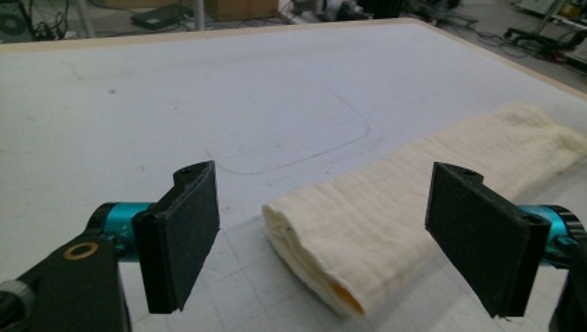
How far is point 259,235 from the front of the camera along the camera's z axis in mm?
170

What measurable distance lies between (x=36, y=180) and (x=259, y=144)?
0.139 metres

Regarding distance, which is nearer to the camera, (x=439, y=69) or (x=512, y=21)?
(x=439, y=69)

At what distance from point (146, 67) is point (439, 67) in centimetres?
36.0

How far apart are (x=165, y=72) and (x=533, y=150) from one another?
33.0cm

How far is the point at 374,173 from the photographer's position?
0.204m

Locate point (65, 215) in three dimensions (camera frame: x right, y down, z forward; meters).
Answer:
(-0.124, 0.027, 0.162)

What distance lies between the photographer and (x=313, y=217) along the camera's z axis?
0.164 meters

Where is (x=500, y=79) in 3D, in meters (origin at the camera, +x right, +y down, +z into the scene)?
(0.280, -0.118, 0.404)

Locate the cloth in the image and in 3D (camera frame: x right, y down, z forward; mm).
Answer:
[346, 242], at (27, 40, 155)

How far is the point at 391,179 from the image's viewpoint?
0.202 m

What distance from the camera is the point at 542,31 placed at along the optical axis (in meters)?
3.082

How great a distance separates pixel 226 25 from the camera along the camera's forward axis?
7.063 feet

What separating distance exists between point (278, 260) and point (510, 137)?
22.3cm

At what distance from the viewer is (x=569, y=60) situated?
2.628 m

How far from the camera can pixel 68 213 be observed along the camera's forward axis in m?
0.163

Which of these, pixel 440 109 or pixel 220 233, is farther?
pixel 440 109

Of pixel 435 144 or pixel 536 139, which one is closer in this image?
pixel 435 144
